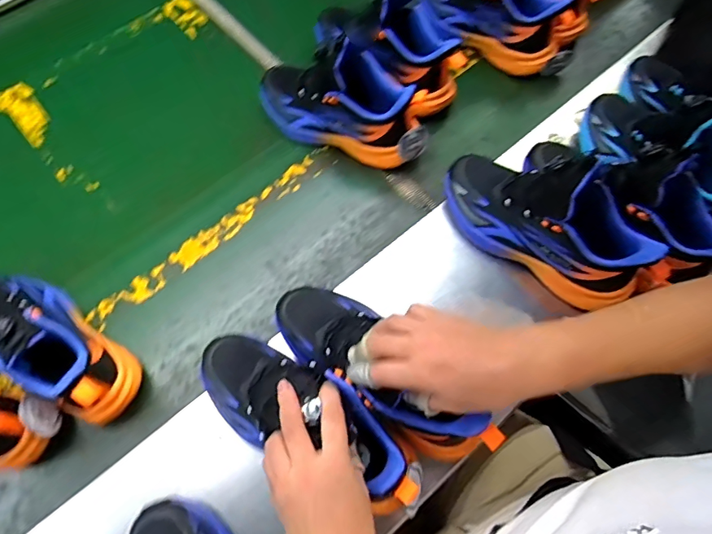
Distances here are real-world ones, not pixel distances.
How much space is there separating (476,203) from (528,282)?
11.8 centimetres

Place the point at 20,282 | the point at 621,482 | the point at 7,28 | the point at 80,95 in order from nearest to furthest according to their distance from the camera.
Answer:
the point at 621,482 → the point at 20,282 → the point at 80,95 → the point at 7,28

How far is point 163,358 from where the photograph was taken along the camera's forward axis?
1.879 ft

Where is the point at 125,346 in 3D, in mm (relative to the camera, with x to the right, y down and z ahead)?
(-282, 97, 576)

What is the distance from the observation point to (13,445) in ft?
1.567

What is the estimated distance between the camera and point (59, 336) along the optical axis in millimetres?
480

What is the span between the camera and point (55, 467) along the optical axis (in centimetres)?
51.8

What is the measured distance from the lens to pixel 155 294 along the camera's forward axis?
59.9 cm

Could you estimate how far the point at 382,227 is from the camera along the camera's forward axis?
62.7 cm

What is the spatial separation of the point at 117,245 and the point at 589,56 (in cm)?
76.5

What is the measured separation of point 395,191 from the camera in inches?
25.75

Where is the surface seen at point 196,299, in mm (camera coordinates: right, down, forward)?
(-203, 41, 600)

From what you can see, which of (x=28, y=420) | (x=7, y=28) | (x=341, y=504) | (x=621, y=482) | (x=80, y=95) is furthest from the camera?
(x=7, y=28)

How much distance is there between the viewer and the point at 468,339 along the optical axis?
0.369 m

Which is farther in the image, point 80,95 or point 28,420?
point 80,95

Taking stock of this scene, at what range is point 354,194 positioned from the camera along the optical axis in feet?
2.171

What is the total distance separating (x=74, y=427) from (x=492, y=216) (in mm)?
538

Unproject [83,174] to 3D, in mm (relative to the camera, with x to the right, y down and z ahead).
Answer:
(-394, -133, 681)

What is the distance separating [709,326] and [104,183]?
71.7cm

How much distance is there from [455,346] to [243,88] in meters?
0.575

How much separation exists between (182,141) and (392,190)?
0.329 meters

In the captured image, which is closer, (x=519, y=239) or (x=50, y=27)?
(x=519, y=239)

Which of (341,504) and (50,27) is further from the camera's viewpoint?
(50,27)
